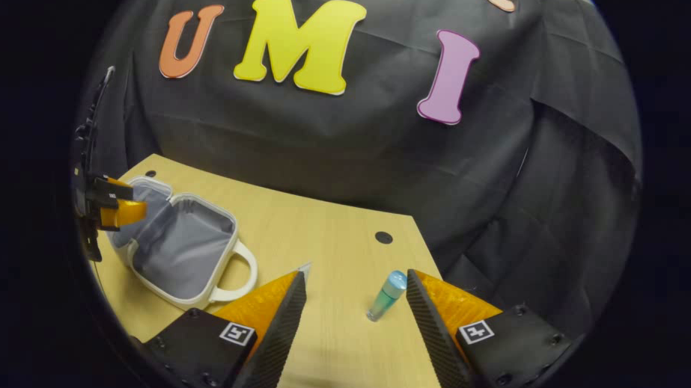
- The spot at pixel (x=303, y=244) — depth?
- Approx. 58.2 cm.
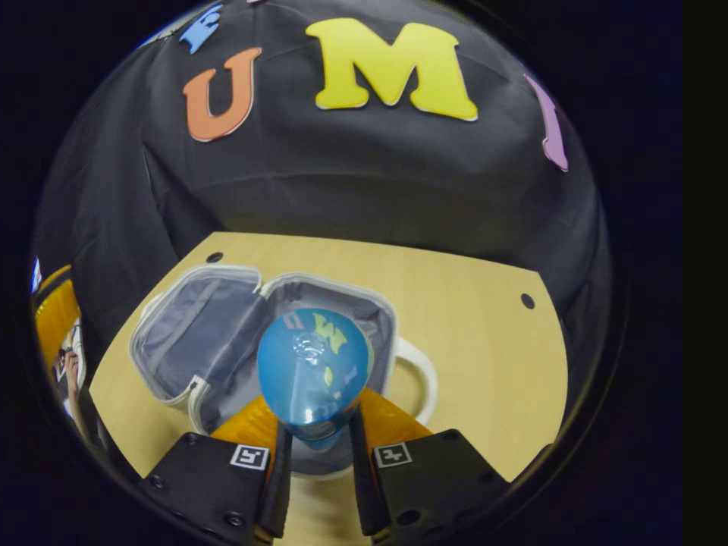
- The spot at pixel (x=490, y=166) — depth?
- Approx. 41.6 cm.
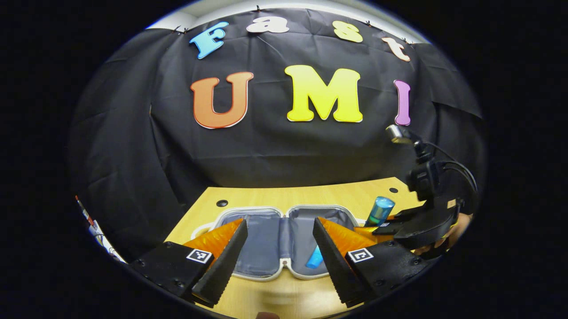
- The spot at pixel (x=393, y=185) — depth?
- Approx. 58.9 cm.
